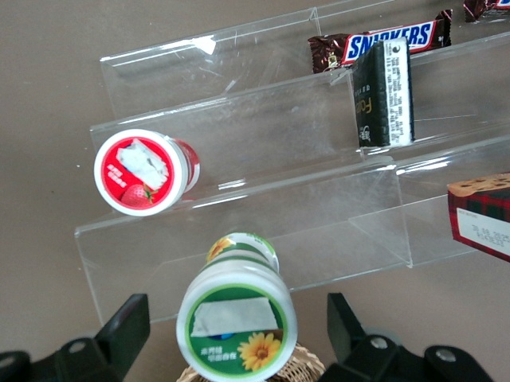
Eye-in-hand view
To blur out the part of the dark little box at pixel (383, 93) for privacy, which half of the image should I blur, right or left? right
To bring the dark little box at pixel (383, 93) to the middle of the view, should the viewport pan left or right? right
